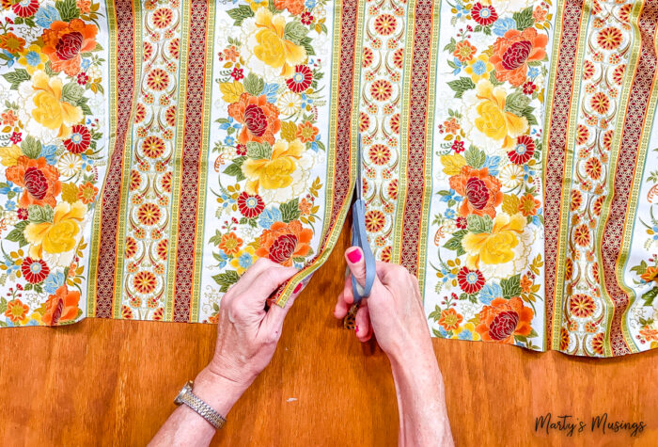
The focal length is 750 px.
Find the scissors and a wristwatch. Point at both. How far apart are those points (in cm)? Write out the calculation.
Scissors: at (361, 236), depth ≈ 78.4 cm
Wristwatch: at (199, 406), depth ≈ 76.3 cm
Gap in the image plane ≈ 23.8 cm
Depth gap = 78.4 − 76.3 = 2.1 cm
Straight-line distance = √(gap in the image plane² + depth gap²) = √(23.8² + 2.1²) = 23.9 cm
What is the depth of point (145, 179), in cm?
83.0
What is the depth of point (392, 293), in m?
0.760
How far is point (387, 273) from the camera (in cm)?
77.0
